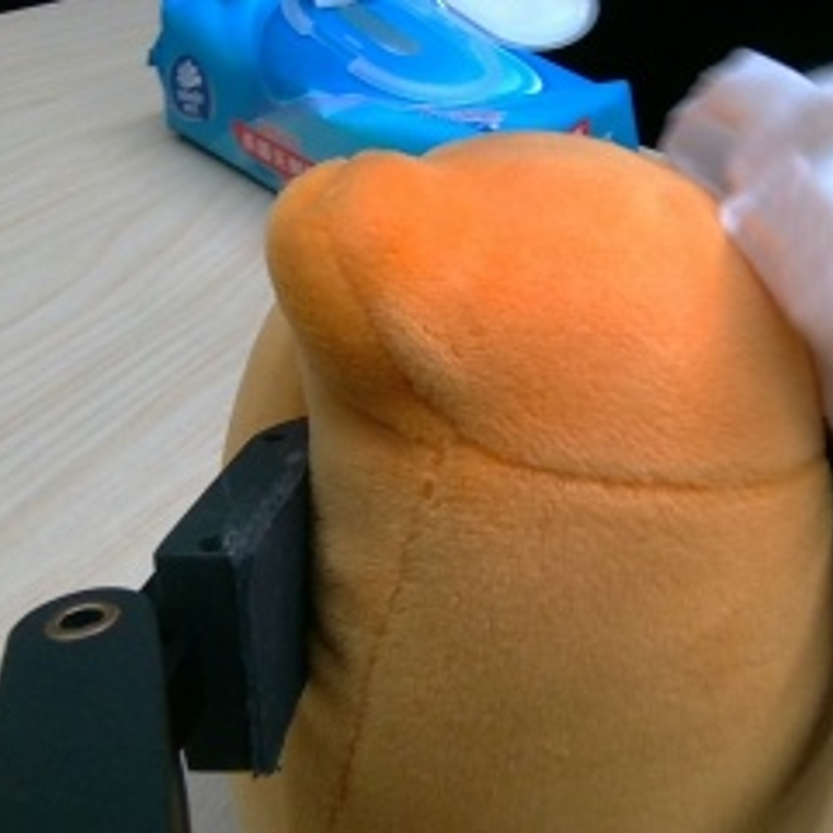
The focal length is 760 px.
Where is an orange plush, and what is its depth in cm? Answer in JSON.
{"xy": [532, 348], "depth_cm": 7.1}
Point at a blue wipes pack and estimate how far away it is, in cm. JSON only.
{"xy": [307, 81], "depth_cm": 29.0}
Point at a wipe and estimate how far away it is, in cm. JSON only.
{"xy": [813, 147], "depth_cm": 7.3}
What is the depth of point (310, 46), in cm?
29.9
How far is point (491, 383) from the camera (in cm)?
7.0
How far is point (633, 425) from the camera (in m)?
0.07
